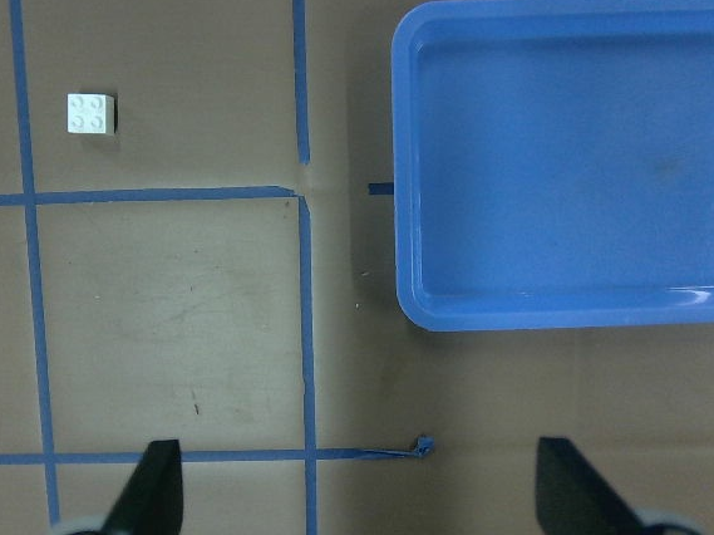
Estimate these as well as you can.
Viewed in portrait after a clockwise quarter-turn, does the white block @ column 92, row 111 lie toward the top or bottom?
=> Top.
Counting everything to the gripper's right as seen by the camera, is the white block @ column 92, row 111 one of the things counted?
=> No.
